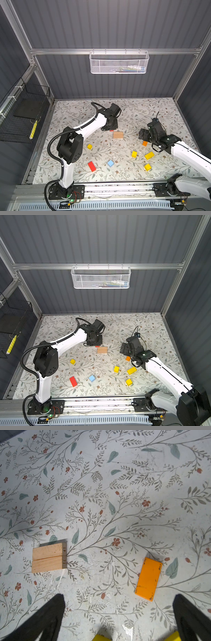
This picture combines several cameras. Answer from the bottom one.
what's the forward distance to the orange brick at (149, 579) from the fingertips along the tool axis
75 mm
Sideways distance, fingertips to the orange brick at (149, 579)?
Right by 50 mm
